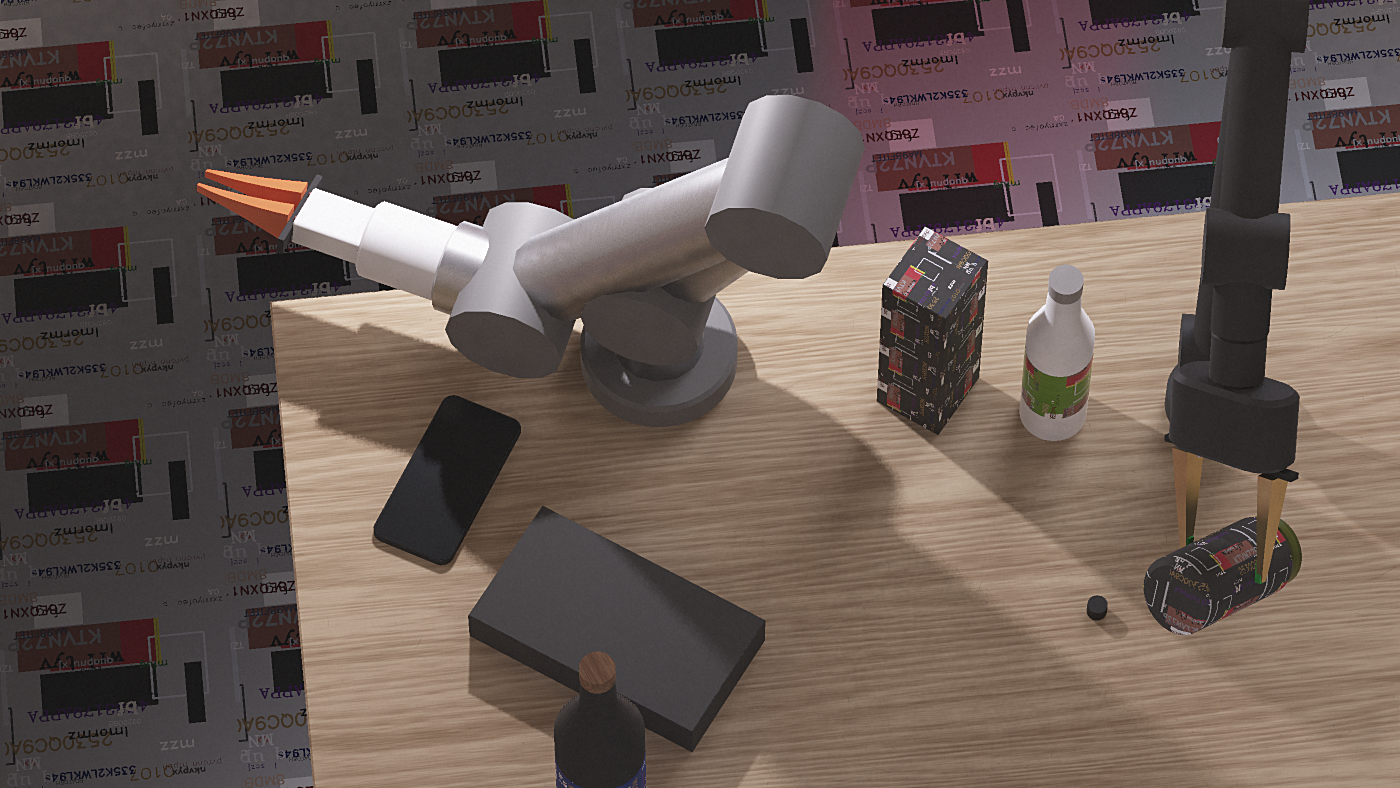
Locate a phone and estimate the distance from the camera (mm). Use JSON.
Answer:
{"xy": [447, 480], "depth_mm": 5424}

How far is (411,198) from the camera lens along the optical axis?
6.673 meters

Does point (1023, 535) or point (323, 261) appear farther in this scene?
point (323, 261)

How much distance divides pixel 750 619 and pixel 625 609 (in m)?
0.109

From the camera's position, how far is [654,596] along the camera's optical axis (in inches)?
209.90

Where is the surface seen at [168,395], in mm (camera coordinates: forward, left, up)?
(6552, 568, -2)

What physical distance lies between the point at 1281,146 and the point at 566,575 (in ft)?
2.663

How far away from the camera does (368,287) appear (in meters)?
6.618

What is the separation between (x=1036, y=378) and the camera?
5371 millimetres

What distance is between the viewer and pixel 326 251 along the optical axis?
5.424 meters

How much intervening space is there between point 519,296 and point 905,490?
389mm

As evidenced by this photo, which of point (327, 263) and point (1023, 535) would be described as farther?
point (327, 263)

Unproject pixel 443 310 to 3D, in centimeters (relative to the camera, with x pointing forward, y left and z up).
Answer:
(541.1, 22.6, 7.4)

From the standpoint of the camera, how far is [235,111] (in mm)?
6728

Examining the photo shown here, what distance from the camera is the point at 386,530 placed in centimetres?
540.0

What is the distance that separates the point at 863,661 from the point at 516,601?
307mm

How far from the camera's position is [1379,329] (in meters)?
5.510

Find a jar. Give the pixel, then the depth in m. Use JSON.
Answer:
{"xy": [1217, 576], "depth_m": 4.942}
